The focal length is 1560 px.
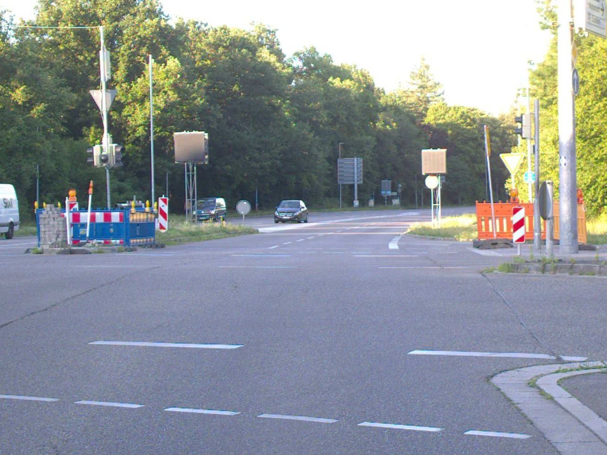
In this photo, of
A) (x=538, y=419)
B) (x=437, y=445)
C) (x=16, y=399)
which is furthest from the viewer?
(x=16, y=399)

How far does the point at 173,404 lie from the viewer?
34.8 ft

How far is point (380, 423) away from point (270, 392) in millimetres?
1581

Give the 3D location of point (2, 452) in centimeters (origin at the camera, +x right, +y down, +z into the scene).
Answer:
(-166, 124, 868)

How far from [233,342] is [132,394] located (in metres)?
3.37

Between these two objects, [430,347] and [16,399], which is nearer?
[16,399]

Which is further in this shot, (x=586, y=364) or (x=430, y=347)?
(x=430, y=347)

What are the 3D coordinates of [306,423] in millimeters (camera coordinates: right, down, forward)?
(19, 1202, 9639)

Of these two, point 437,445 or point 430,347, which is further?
point 430,347

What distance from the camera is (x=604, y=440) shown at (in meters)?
9.03

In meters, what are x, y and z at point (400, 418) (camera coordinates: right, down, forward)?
(0.62, 1.21, 9.93)

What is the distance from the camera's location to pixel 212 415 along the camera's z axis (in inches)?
394

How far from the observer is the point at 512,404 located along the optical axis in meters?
10.5

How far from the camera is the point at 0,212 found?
233 ft

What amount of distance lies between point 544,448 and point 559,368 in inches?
145

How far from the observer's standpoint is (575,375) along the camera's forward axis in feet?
39.4

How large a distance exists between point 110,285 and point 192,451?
13.9 meters

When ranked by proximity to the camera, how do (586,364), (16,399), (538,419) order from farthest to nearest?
(586,364)
(16,399)
(538,419)

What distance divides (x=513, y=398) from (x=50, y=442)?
336cm

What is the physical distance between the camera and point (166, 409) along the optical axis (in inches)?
404

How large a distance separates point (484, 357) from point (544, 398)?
7.15 ft

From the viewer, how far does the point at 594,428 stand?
947cm

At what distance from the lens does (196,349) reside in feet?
45.8
